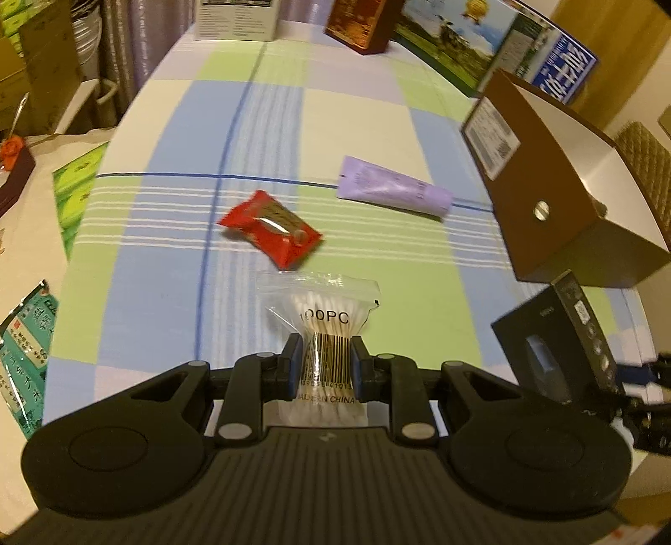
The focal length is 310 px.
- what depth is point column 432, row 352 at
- That's 9.0 inches.
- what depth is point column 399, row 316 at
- That's 9.4 inches.
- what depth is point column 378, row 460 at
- That's 2.1 inches.
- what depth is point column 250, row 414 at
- That's 2.6 inches.
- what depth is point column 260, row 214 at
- That's 8.9 inches.
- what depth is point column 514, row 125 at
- That's 11.2 inches.
